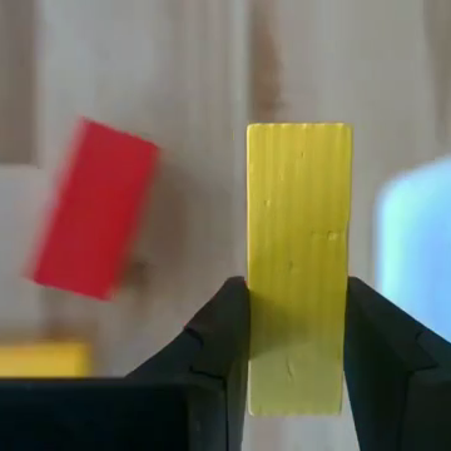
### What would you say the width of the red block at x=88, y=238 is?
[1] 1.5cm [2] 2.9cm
[2] 2.9cm

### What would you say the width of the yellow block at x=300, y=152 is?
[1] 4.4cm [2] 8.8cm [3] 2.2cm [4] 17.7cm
[3] 2.2cm

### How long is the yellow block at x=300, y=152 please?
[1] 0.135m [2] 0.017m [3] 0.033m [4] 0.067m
[4] 0.067m

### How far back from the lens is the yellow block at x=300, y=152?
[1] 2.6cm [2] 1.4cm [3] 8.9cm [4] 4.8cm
[3] 8.9cm

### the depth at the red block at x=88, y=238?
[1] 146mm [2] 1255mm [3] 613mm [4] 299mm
[1] 146mm

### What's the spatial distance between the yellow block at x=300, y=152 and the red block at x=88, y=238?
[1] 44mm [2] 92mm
[2] 92mm

